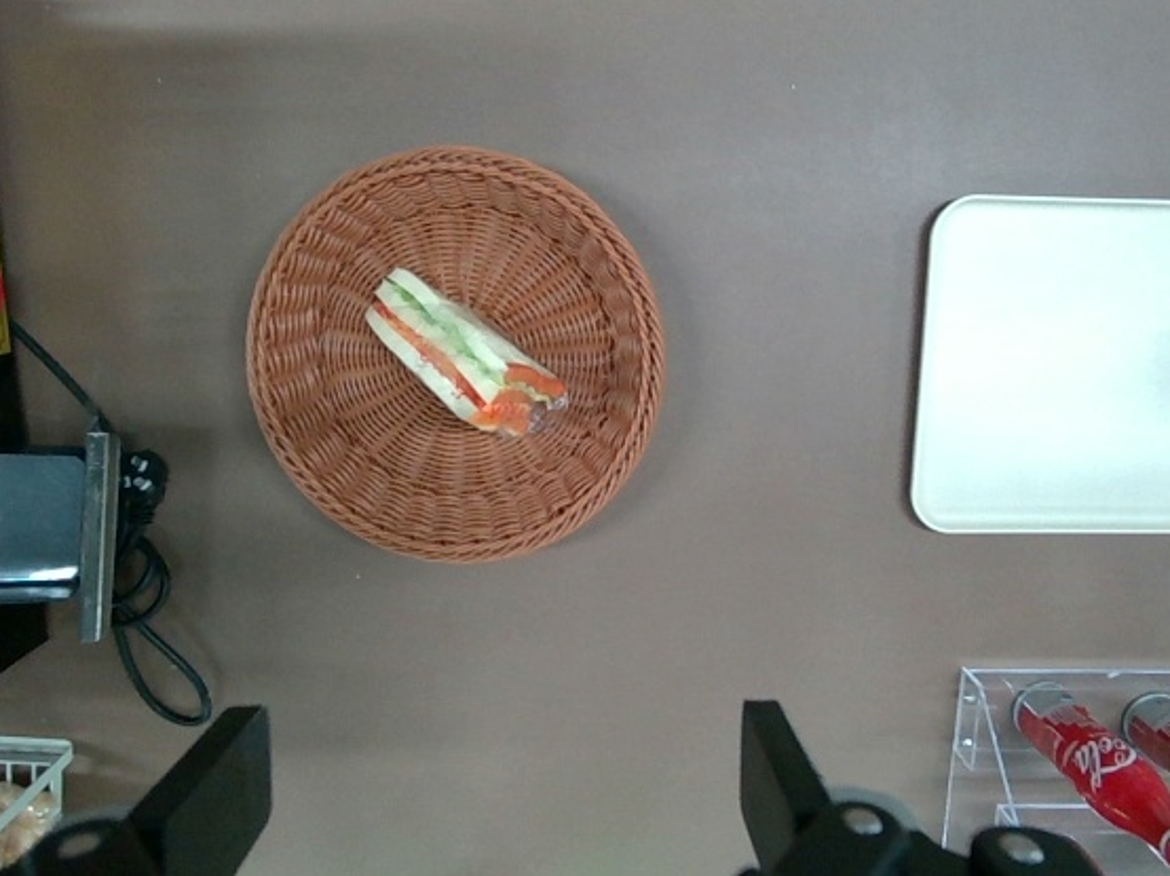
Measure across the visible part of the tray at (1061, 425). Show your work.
Actual size ~ 26.0 cm
Edge pixels: (1101, 529), (1103, 200)
Size in pixels = sqrt((1103 - 1101)**2 + (529 - 200)**2) = 329 px
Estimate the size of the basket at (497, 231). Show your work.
Actual size ~ 28.9 cm
Edge pixels: (248, 355), (664, 355)
Size in pixels = 664 - 248 = 416 px
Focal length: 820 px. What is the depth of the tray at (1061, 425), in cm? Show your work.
Distance from the camera = focal length * actual size / size in pixels = 820 * 26.0 / 329 = 64.8 cm
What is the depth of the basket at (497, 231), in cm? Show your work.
Distance from the camera = focal length * actual size / size in pixels = 820 * 28.9 / 416 = 57.0 cm
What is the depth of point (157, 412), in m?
0.621
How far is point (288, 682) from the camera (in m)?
0.651
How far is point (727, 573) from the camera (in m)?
0.651
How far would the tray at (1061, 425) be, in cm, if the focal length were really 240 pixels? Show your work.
Distance from the camera = focal length * actual size / size in pixels = 240 * 26.0 / 329 = 19.0 cm
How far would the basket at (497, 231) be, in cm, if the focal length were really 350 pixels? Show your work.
Distance from the camera = focal length * actual size / size in pixels = 350 * 28.9 / 416 = 24.3 cm
